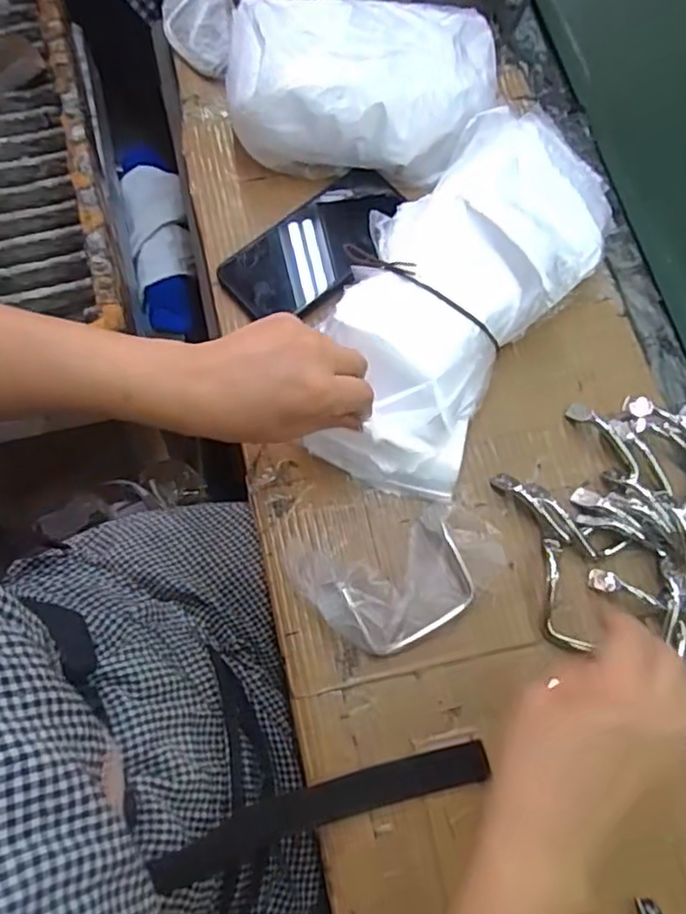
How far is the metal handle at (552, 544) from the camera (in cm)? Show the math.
Edge pixels: (526, 482), (588, 653)
True span ≈ 12.9 cm
Span in pixels = √((588 − 526)² + (653 − 482)²) = 182 px
Focal length ≈ 650 px
Depth = focal length × true span ÷ span in pixels = 650 × 12.9 ÷ 182 = 46.1 cm
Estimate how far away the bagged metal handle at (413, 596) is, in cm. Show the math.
Edge pixels: (310, 604), (501, 544)
True span ≈ 13.7 cm
Span in pixels = √((501 − 310)² + (604 − 544)²) = 200 px
Depth = focal length × true span ÷ span in pixels = 650 × 13.7 ÷ 200 = 44.5 cm
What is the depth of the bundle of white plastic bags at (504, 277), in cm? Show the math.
Edge pixels: (554, 126), (336, 467)
True span ≈ 30.0 cm
Span in pixels = √((554 − 336)² + (467 − 126)²) = 405 px
Depth = focal length × true span ÷ span in pixels = 650 × 30.0 ÷ 405 = 48.1 cm
